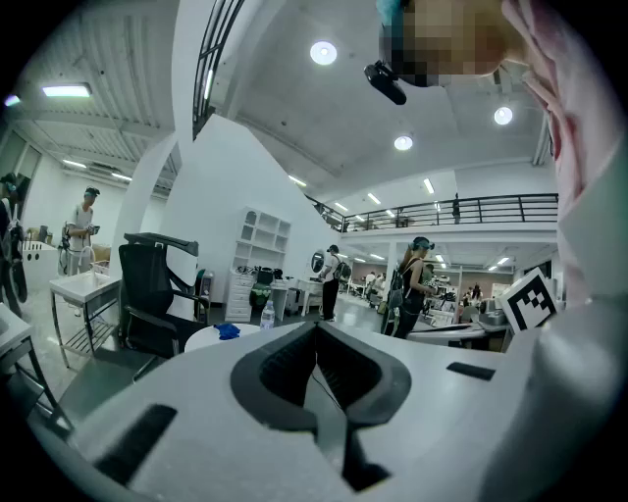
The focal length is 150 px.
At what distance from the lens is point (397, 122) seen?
11.061 ft

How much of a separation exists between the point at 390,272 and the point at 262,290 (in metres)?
4.066

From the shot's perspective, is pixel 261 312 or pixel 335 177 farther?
pixel 335 177

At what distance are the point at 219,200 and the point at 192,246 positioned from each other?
1.450 m

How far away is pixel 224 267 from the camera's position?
234.1cm

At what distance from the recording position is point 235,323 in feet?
6.409

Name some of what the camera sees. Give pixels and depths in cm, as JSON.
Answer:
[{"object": "bottle", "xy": [268, 316], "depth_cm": 69.3}]

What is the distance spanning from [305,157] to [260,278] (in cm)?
594.6

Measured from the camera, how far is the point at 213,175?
2151mm

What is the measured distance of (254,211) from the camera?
2478 millimetres

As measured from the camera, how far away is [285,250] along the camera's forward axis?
9.569ft

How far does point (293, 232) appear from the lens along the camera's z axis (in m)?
3.201

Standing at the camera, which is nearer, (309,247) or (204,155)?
(204,155)

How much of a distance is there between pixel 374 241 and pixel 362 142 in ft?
12.353

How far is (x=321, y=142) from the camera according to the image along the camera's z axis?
513.7cm

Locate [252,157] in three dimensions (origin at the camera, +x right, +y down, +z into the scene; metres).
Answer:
(-1.219, -1.846, 2.564)

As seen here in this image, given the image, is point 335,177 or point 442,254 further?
point 335,177

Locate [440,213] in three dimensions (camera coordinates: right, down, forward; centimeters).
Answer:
(393.8, -113.2, 373.6)
